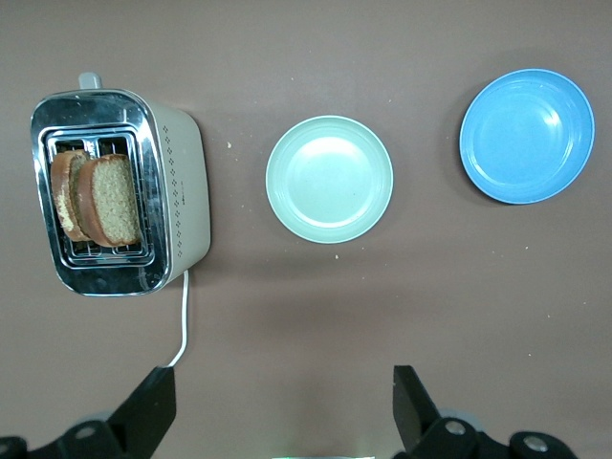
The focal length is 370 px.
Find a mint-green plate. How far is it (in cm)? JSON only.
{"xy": [328, 179], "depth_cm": 59.4}
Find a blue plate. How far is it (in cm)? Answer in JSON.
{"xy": [527, 135], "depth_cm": 56.3}
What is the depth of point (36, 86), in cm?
59.5
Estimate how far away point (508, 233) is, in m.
0.60
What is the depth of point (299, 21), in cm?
56.0
